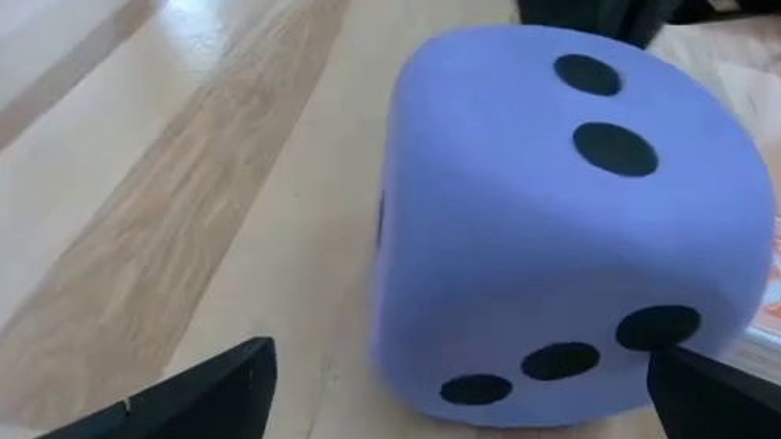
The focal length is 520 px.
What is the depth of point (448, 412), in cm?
13.3
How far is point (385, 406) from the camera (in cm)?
14.5
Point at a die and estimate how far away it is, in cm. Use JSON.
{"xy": [576, 215], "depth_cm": 8.8}
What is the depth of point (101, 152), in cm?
19.0
